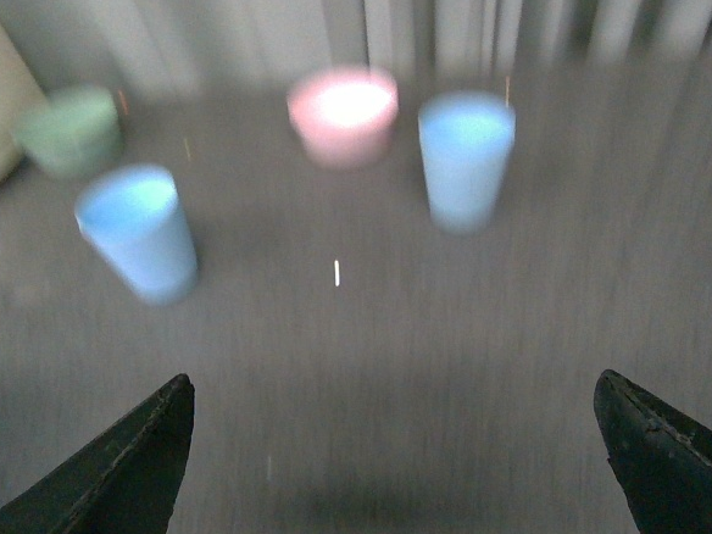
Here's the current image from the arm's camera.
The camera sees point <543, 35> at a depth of sixty-six centimetres.
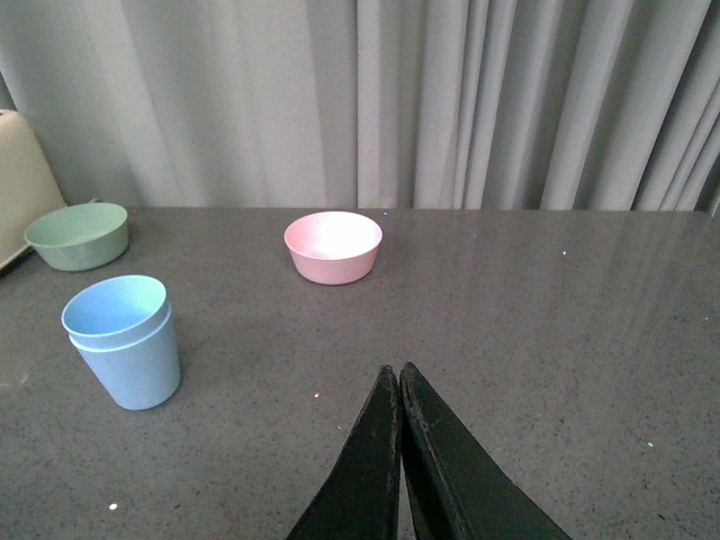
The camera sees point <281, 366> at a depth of forty-three centimetres.
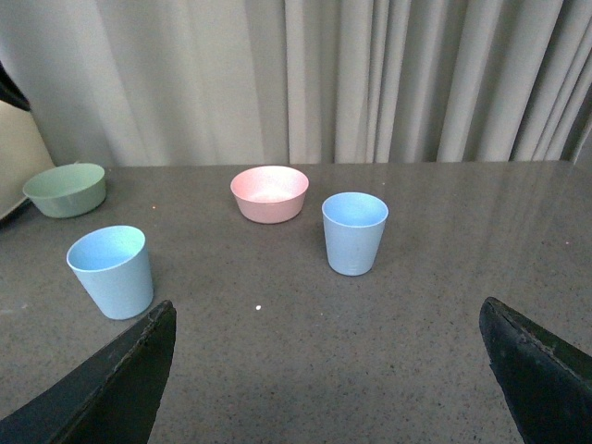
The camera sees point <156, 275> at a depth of forty-six centimetres.
